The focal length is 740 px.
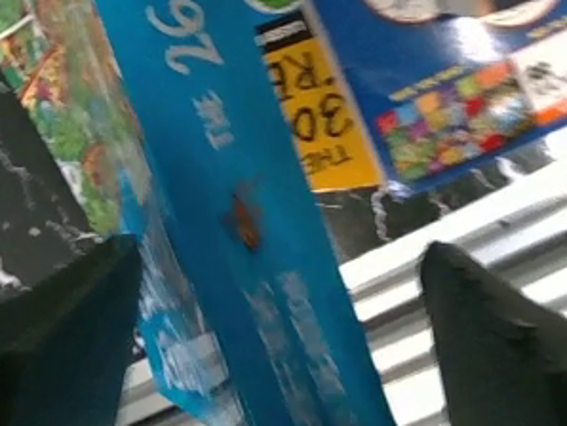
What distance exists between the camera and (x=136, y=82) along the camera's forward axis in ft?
0.34

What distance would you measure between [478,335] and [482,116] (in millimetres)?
163

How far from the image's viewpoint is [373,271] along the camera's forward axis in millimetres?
337

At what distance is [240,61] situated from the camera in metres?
0.10

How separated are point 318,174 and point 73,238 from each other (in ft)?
0.43

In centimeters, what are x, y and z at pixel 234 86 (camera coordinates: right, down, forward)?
(-0.7, -1.8, 10.5)

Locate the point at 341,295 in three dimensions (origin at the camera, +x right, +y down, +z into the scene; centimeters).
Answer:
(0.8, 1.2, 10.9)

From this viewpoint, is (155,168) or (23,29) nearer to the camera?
(155,168)

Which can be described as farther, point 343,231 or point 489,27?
point 343,231

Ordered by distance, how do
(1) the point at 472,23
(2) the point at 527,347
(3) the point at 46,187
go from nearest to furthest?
(2) the point at 527,347 → (1) the point at 472,23 → (3) the point at 46,187

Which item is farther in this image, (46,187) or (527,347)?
(46,187)

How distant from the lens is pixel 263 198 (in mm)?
106

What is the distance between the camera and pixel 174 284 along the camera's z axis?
4.74 inches

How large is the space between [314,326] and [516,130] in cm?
18.2

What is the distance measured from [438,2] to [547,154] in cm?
9.1

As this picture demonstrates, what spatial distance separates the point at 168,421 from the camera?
386 millimetres

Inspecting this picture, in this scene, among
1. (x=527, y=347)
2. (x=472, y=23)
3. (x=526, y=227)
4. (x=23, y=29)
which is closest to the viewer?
(x=527, y=347)

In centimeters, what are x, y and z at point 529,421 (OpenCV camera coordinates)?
(3.0, 2.5, 9.1)

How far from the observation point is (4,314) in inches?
4.07

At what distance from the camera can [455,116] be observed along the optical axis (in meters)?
0.26

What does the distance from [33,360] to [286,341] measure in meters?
0.04

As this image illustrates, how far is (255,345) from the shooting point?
10.7 cm

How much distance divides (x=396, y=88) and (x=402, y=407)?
16.6cm
